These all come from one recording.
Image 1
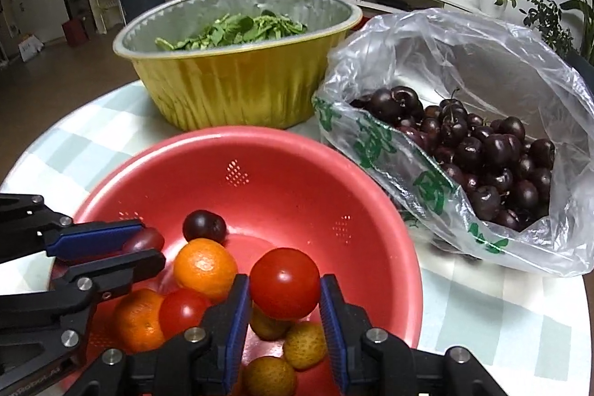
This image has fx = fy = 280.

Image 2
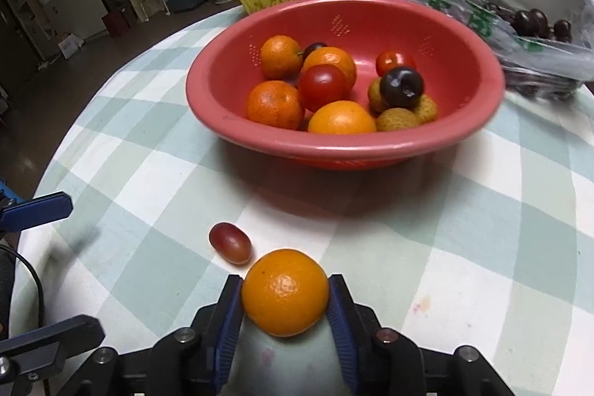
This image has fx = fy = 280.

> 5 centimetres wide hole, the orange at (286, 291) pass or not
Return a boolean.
true
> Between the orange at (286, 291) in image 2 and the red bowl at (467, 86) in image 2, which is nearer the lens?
the orange
